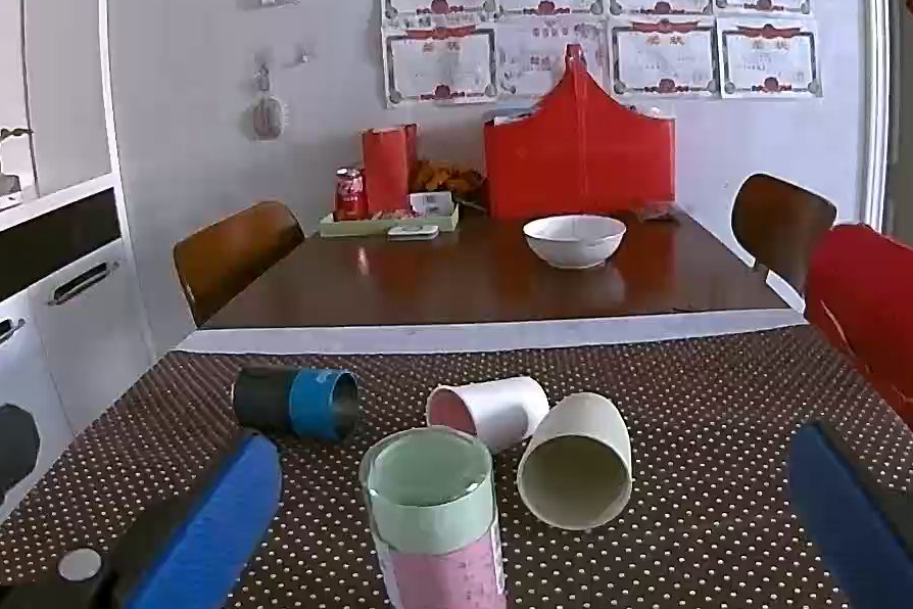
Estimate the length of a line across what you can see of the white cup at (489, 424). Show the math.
Actual size ≈ 5.8 cm
Opposite edges: (484, 382), (493, 450)
Apparent size = sqrt((493 - 484)^2 + (450 - 382)^2) = 69 px
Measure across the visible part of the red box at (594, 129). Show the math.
Actual size ≈ 42.1 cm
Opposite edges: (484, 136), (673, 124)
Apparent size = sqrt((673 - 484)^2 + (136 - 124)^2) = 189 px
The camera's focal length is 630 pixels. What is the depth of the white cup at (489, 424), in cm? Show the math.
Distance from the camera = focal length * actual size / apparent size = 630 * 5.8 / 69 = 53.0 cm
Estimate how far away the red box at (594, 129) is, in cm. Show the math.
Distance from the camera = focal length * actual size / apparent size = 630 * 42.1 / 189 = 140.3 cm
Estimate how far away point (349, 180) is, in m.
1.419
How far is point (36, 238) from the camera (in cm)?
119.8
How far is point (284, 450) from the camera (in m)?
0.545
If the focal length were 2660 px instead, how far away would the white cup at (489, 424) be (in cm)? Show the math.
Distance from the camera = focal length * actual size / apparent size = 2660 * 5.8 / 69 = 223.6 cm
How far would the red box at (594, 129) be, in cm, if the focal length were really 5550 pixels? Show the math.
Distance from the camera = focal length * actual size / apparent size = 5550 * 42.1 / 189 = 1236.3 cm
